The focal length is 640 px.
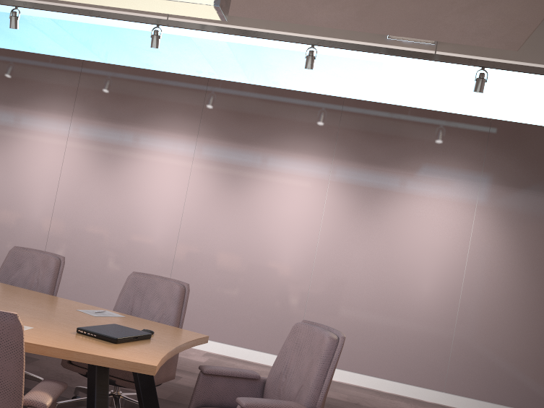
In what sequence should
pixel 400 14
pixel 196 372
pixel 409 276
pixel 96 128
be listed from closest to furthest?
pixel 400 14, pixel 196 372, pixel 409 276, pixel 96 128

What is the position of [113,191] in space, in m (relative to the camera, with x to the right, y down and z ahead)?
(-1.85, -0.15, 7.35)

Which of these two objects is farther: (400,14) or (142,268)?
(142,268)

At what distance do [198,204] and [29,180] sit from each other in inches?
81.9

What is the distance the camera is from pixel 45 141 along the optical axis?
749 centimetres

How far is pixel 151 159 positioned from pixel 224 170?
2.85 feet

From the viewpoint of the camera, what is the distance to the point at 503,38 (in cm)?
477

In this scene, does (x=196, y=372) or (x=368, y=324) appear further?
(x=368, y=324)

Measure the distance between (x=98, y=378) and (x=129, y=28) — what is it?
5.93 meters

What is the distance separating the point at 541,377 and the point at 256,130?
392 cm

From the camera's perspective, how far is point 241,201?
23.5 ft

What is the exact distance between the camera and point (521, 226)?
6795mm

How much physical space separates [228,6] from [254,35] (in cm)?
277

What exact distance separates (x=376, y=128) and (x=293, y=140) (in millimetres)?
910

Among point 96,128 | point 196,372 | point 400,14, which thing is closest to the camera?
point 400,14

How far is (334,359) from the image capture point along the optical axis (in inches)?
121

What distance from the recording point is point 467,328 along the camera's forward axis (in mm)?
6773

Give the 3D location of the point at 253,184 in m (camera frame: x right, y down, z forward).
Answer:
(-0.21, -0.22, 7.16)

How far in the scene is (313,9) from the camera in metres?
4.81

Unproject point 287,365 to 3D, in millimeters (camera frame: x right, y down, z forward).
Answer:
(83, 846, 3369)

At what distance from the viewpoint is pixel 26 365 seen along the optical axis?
4.99 m

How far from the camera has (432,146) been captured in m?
6.97
